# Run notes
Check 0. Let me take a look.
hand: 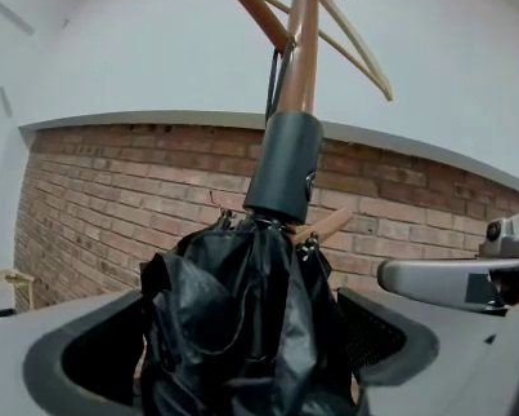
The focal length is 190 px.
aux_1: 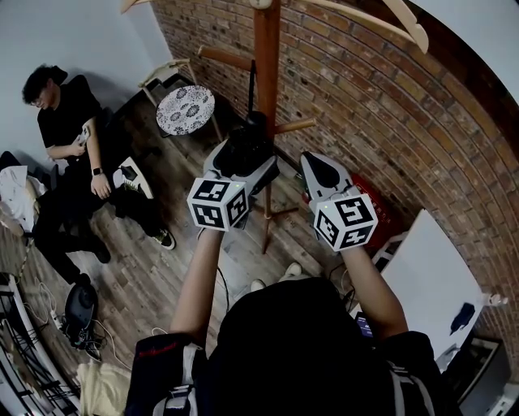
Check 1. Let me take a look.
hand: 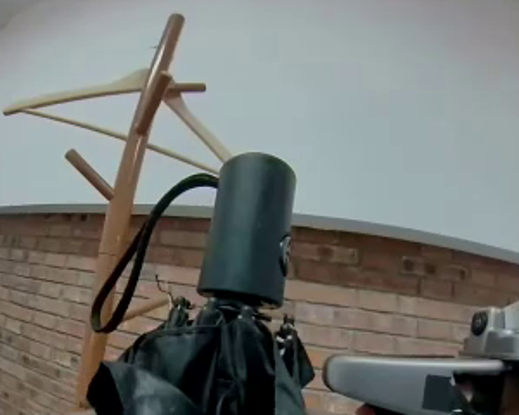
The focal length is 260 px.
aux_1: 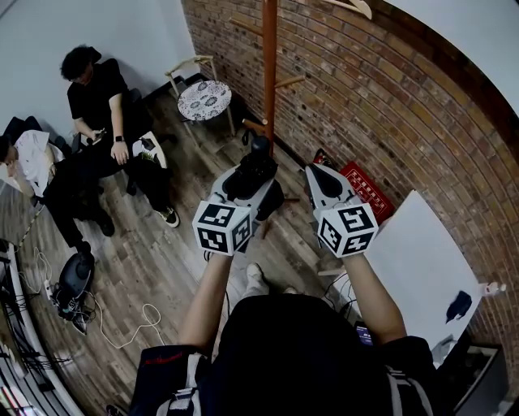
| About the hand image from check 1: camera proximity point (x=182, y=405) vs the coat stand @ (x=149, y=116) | point (x=182, y=405) |
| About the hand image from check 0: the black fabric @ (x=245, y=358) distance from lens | 82 mm |
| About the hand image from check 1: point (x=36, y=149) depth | 783 mm |
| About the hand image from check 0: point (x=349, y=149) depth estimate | 569 mm |
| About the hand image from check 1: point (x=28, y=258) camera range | 760 mm |
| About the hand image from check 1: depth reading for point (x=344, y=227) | 689 mm |
